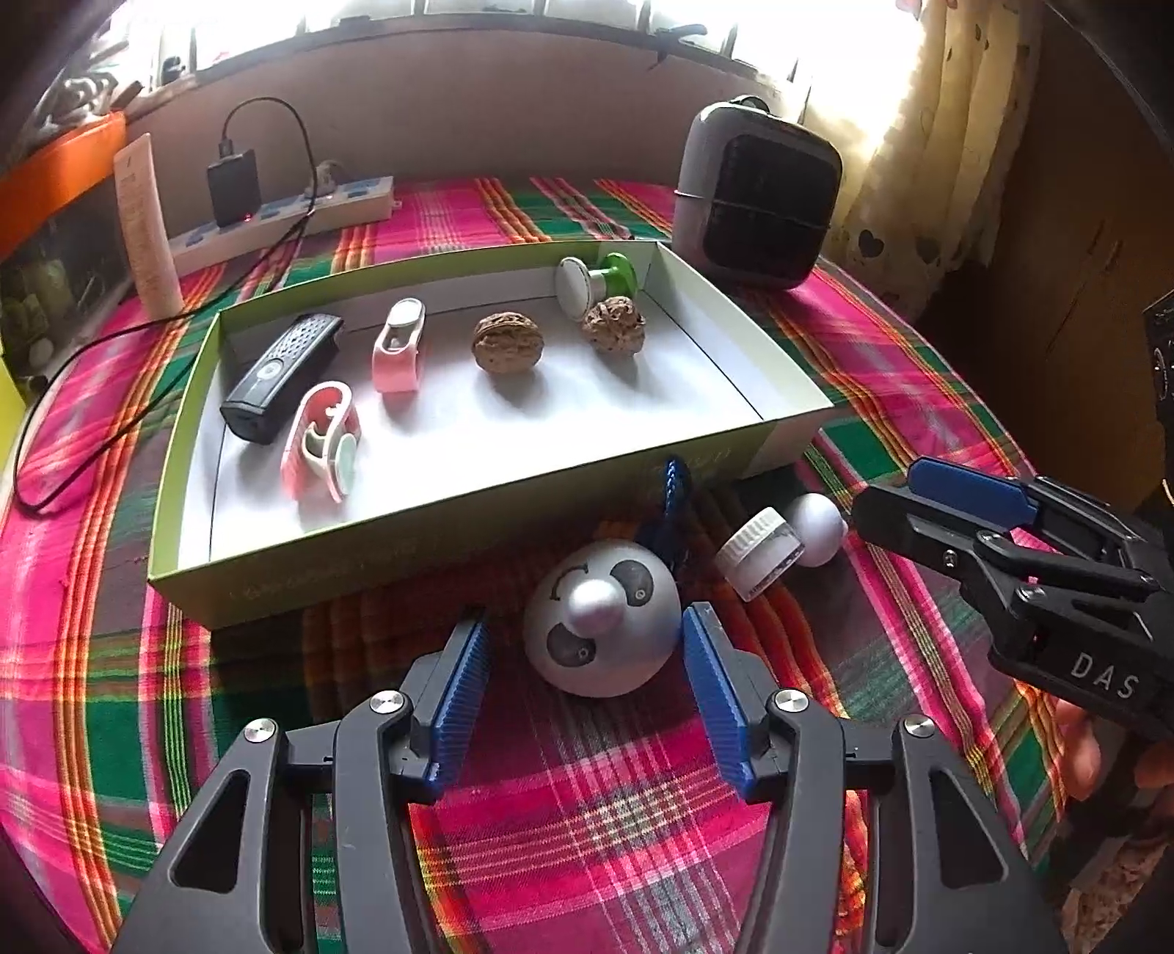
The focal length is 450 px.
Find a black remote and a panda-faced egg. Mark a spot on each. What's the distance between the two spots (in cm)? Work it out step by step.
Black remote: pixel (275, 385), depth ~ 13.9 cm
Panda-faced egg: pixel (601, 624), depth ~ 10.8 cm
Difference in the image plane ~ 14.3 cm
Depth difference = 13.9 - 10.8 = 3.1 cm
Distance = sqrt(difference in the image plane**2 + depth difference**2) = sqrt(14.3**2 + 3.1**2) = 14.6 cm
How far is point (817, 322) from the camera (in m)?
0.283
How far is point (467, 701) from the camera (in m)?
0.091
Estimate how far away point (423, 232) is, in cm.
28.5
